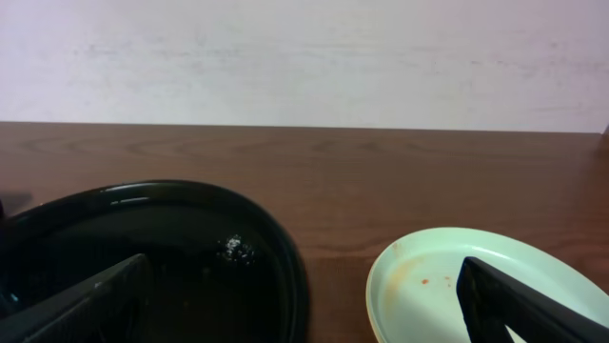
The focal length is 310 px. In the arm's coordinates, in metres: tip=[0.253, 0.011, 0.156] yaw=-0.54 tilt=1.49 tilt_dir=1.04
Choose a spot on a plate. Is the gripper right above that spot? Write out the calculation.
Plate: pixel (415, 314)
Going straight down, the gripper lands: below the image
Gap right in the image ≈ 0.088 m
Gap up in the image ≈ 0.100 m
Image right, in the arm's axes = (cos(yaw), sin(yaw)) = (cos(-0.54), sin(-0.54)) = (0.858, -0.514)
Image up, in the arm's axes = (-sin(yaw), cos(yaw)) = (0.514, 0.858)
Move = gap right × image right + gap up × image up = 0.088 × (0.858, -0.514) + 0.100 × (0.514, 0.858) = (0.127, 0.041) m
Target = tip + move = (0.253, 0.011) + (0.127, 0.041) = (0.380, 0.052) m
Distance to move = √(0.127² + 0.041²) = 0.133 m
Lined up (within 0.02 m)? 0.133 ≥ 0.02, so no
